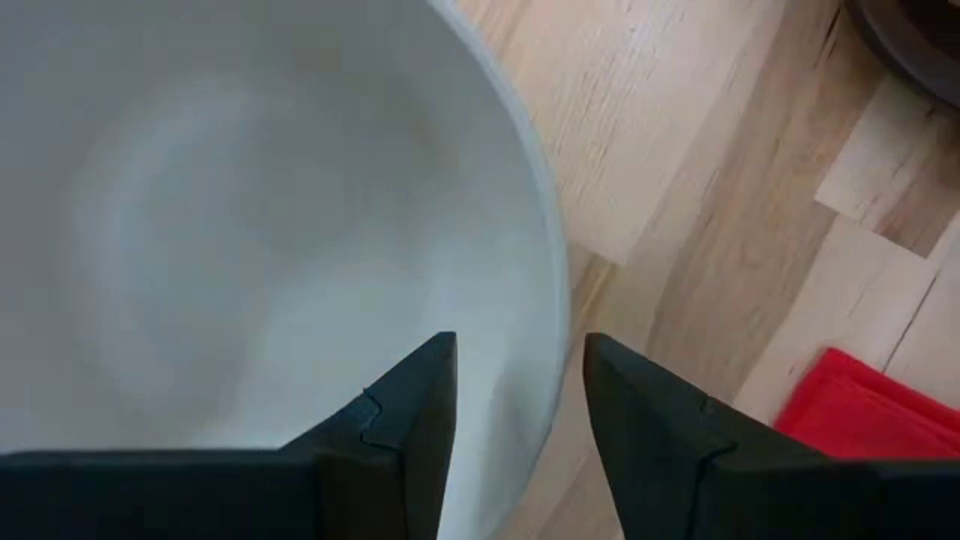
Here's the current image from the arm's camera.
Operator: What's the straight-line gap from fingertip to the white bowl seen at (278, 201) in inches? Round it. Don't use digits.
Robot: Four inches.
